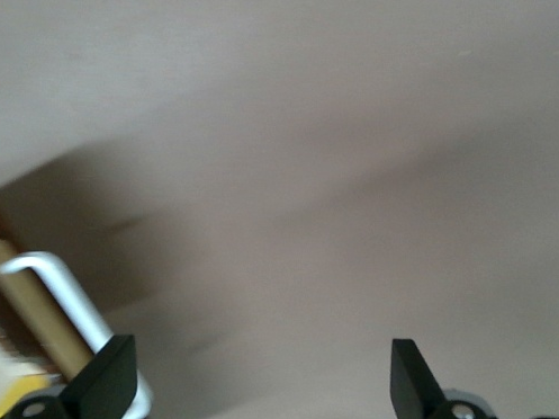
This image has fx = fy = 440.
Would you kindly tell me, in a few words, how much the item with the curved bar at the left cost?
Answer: Can't tell from the photo.
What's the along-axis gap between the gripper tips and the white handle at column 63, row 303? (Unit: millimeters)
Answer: 182
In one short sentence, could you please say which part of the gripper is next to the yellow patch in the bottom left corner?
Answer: The left black gripper finger is next to the yellow patch.
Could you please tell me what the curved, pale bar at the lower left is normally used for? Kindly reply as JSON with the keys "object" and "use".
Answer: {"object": "handle", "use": "gripping to pull or open something"}
